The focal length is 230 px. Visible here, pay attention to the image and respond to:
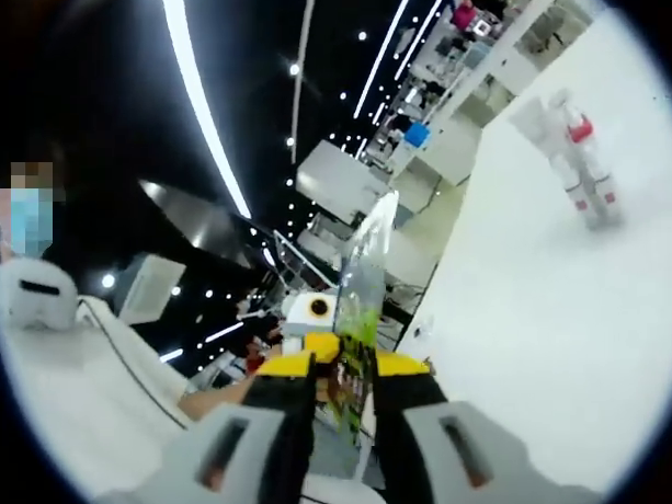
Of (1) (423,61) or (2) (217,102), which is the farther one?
(1) (423,61)

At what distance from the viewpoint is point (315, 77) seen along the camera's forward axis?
118.14 inches

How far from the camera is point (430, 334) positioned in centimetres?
43.0

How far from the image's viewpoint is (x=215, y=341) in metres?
5.006

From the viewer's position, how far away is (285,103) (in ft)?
9.576

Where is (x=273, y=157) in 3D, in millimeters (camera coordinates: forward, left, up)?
(3752, 1124, 1687)

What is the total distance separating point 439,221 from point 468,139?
1110mm

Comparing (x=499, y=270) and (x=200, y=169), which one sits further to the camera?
(x=200, y=169)

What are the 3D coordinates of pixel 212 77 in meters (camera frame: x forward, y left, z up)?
(1.544, 1.263, 1.745)

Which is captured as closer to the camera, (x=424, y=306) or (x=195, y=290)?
(x=424, y=306)

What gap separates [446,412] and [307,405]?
0.048m

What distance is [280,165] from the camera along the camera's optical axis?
4.174 metres

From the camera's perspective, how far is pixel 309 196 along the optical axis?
514.5cm

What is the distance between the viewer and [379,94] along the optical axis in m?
4.823

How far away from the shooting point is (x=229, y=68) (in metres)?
1.629

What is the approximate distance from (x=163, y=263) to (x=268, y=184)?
8.792ft

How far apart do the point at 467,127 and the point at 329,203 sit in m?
3.403

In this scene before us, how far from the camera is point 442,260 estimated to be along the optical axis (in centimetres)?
58.0

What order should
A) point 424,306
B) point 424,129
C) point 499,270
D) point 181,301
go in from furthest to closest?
point 181,301 → point 424,129 → point 424,306 → point 499,270

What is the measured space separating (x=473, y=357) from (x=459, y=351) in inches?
1.50

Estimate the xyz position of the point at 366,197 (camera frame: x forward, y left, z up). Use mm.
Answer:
(4511, -614, 1094)

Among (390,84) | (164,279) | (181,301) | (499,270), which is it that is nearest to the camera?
(499,270)

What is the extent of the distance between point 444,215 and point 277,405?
9.741 ft
